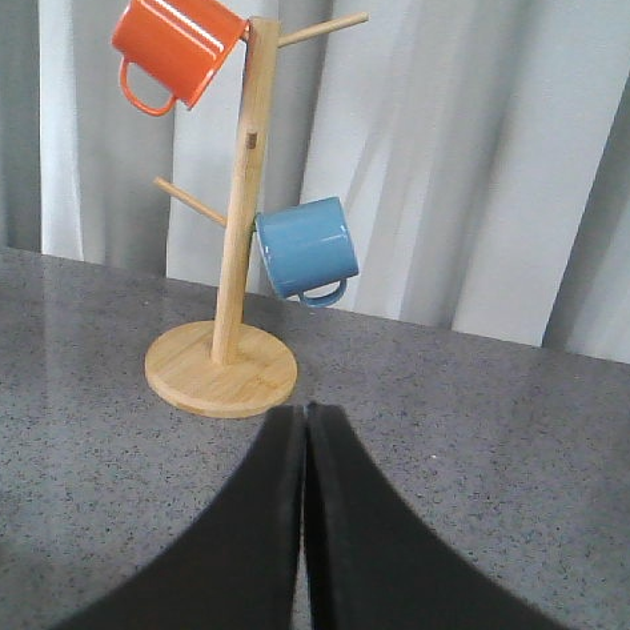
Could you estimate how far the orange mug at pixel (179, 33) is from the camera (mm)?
428 millimeters

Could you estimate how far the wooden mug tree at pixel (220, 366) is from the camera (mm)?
556 millimeters

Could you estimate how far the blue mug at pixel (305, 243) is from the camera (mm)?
489 millimeters

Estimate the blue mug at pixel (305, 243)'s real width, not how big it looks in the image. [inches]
2.7 inches

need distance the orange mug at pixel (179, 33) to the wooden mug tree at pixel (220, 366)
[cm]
26.4 centimeters

